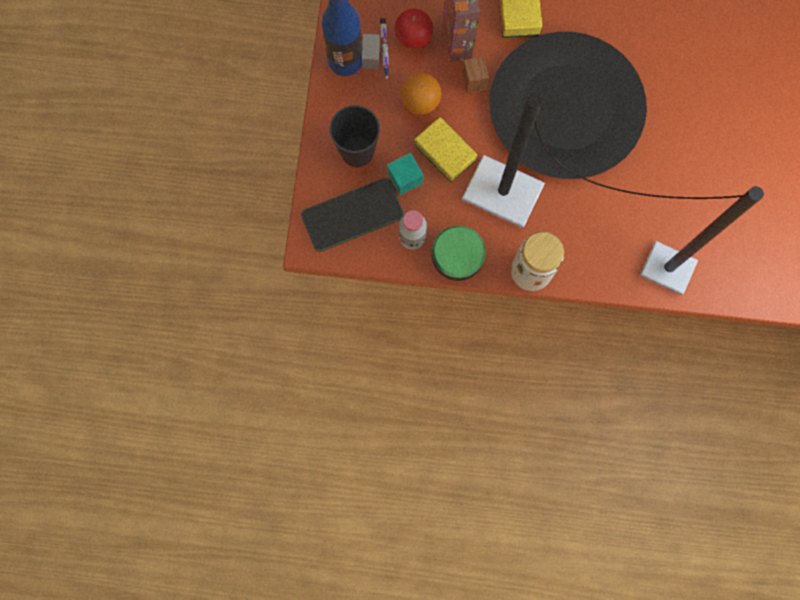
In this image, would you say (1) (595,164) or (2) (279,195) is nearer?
(1) (595,164)

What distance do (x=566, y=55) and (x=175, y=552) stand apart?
51.43 inches

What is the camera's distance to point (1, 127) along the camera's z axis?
89.74 inches

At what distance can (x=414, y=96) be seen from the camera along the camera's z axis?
1.56 m

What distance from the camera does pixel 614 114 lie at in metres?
1.61

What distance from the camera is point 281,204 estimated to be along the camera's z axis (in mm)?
2243

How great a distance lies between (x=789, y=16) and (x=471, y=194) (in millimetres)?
639

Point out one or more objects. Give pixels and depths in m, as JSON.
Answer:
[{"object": "bottle", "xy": [412, 230], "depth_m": 1.483}, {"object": "block", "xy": [370, 51], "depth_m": 1.600}]

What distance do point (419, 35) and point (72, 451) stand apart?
1202 mm

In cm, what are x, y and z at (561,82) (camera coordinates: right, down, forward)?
(27.2, -36.6, 162.6)

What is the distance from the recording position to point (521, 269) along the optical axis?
1.47 metres

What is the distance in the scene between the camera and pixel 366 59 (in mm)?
1600

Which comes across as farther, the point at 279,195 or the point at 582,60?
the point at 279,195

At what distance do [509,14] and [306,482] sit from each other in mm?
1080

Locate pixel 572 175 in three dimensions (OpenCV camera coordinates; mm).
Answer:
(282, -204, 1582)

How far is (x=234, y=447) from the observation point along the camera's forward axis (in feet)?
6.99

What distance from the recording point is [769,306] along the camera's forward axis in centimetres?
155.4
